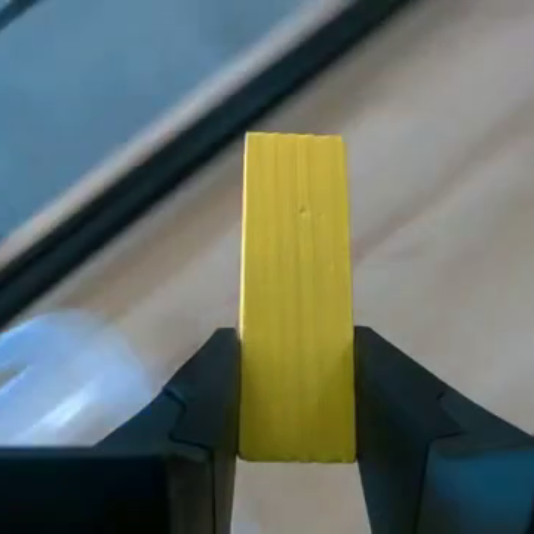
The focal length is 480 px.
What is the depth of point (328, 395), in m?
0.091
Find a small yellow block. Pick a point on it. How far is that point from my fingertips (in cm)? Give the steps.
Where the fingertips would meet: pixel (294, 355), depth ≈ 11.0 cm
Small yellow block: pixel (297, 393), depth ≈ 9.0 cm
Ahead = object depth - fingertip depth = 9.0 - 11.0 = -2.0 cm
Right of the fingertips ≈ -0.1 cm
Down from the fingertips ≈ 0.4 cm
Distance = √(ahead² + right² + down²) = √((-2.0)² + (-0.1)² + 0.4²) = 2.0 cm
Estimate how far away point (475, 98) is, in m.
0.265
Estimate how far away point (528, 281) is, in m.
0.235
